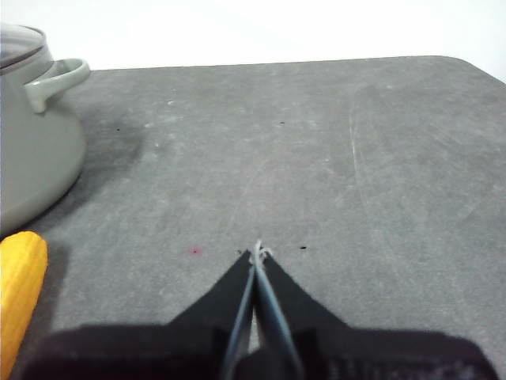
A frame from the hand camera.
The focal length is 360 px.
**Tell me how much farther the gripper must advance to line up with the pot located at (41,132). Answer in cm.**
19.1

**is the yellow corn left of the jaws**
Yes

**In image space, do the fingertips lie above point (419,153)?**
No

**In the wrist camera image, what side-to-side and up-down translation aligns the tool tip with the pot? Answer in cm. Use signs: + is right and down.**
-18.2, -0.8

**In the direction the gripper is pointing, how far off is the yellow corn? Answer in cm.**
11.7

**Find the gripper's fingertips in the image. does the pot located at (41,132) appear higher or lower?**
Higher

